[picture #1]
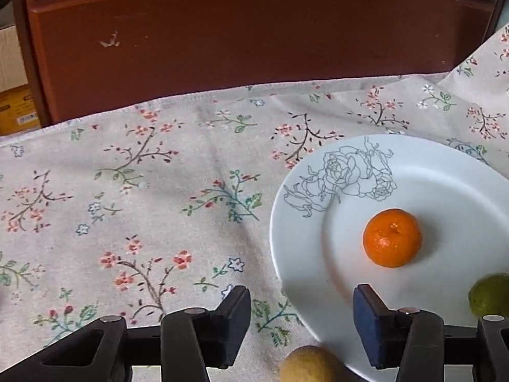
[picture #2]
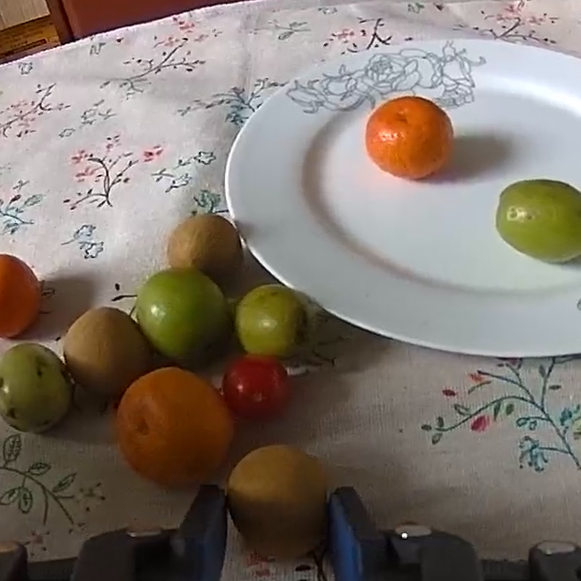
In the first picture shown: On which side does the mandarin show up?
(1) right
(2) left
(1)
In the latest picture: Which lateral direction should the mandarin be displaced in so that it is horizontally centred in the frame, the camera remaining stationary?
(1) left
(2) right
(1)
